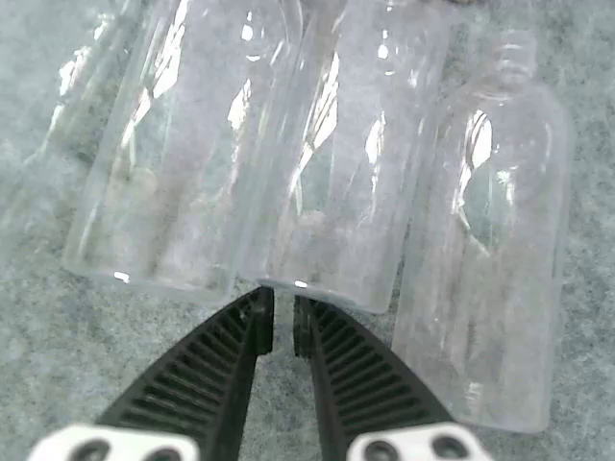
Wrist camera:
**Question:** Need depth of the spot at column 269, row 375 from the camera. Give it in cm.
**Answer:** 14.0

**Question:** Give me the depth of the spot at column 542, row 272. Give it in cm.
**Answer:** 15.3

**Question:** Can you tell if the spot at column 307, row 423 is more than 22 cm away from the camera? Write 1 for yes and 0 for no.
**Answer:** 0

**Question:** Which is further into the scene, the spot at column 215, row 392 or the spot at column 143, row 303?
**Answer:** spot at column 143, row 303

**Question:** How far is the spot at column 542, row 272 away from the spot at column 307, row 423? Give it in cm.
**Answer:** 9.6

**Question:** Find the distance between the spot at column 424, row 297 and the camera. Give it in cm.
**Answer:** 14.8

